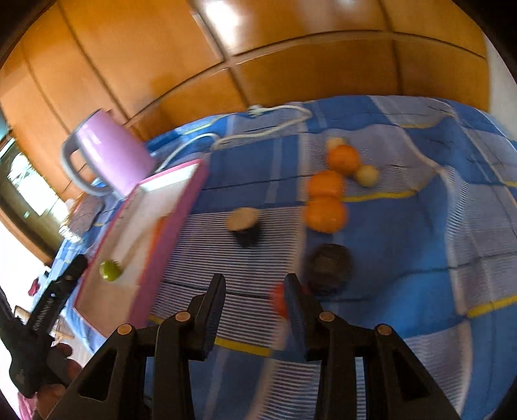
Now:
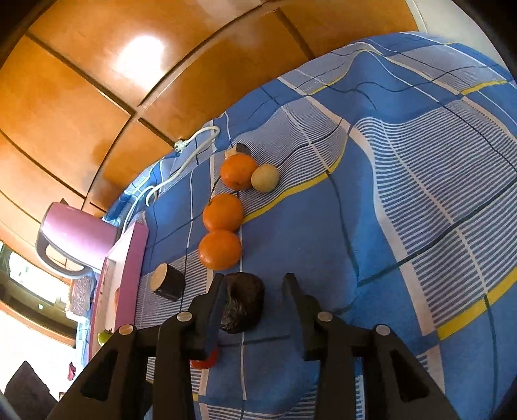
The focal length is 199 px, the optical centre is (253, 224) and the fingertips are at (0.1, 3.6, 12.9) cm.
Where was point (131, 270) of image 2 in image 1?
[185, 203]
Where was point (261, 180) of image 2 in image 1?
[366, 176]
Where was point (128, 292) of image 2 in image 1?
[174, 226]
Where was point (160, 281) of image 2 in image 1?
[247, 223]
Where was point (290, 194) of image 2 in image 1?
[385, 196]
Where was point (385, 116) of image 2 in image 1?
[460, 172]
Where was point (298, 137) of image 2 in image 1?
[390, 156]
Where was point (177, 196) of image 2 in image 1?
[256, 154]
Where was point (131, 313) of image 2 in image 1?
[170, 249]
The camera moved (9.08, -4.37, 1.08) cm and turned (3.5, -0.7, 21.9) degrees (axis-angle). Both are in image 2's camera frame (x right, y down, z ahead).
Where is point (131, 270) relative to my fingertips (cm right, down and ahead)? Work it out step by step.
In image 1: (185, 203)
Lens distortion: too large to triangulate
Depth by eye ≈ 25.5 cm
Right of the camera ≈ -18.6 cm
Down from the camera ≈ 6.9 cm
From the fingertips = (right, down, depth) − fingertips = (-18.6, 6.9, 25.5) − (0.1, 3.6, 12.9) = (-18.7, 3.3, 12.6) cm
Is that point where the fingertips would close? no
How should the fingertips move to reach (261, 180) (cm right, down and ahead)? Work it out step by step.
In image 1: (366, 176)
Lens distortion: too large to triangulate
Depth by eye ≈ 17.7 cm
Right of the camera = (x − centre x) × depth ÷ focal length = (261 − 253) × 17.7 ÷ 199 = 0.7 cm
Down from the camera = (y − centre y) × depth ÷ focal length = (180 − 224) × 17.7 ÷ 199 = -3.9 cm
From the fingertips = (right, down, depth) − fingertips = (0.7, -3.9, 17.7) − (0.1, 3.6, 12.9) = (0.6, -7.5, 4.8) cm
Is that point where the fingertips would close? no
